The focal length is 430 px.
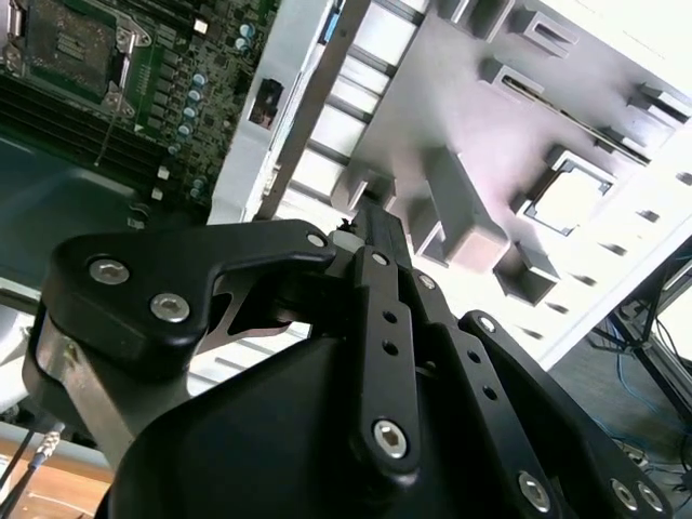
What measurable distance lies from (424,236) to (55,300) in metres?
0.31

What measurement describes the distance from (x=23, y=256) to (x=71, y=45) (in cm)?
16.1

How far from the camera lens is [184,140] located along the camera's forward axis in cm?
33.7

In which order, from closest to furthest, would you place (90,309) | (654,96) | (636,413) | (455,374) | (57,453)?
(90,309)
(455,374)
(654,96)
(57,453)
(636,413)

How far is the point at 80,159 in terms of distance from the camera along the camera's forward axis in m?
0.35

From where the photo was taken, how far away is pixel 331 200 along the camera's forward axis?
38.1 centimetres

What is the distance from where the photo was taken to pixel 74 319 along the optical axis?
0.227 ft

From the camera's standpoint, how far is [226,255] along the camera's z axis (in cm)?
9.2

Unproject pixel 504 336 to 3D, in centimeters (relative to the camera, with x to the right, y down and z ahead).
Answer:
(4.3, 2.1, 11.4)

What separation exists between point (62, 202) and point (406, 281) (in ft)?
0.97

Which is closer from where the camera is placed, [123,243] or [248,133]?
[123,243]

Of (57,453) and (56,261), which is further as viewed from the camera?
(57,453)

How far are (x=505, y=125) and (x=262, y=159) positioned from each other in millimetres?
228

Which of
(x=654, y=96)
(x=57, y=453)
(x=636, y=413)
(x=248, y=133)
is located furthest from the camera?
(x=636, y=413)

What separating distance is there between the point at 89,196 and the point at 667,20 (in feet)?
1.45

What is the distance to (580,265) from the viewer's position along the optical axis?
410mm

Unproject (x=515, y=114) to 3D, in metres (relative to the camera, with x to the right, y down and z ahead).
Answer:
(0.133, -0.112, 0.332)

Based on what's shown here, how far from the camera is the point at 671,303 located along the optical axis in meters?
1.27

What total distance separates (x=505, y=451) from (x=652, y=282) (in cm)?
147.2

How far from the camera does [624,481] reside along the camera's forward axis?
0.258 ft

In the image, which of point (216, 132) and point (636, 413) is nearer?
point (216, 132)

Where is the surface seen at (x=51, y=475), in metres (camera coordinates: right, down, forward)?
(-0.535, 0.398, 0.775)

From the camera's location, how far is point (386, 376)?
0.07 metres
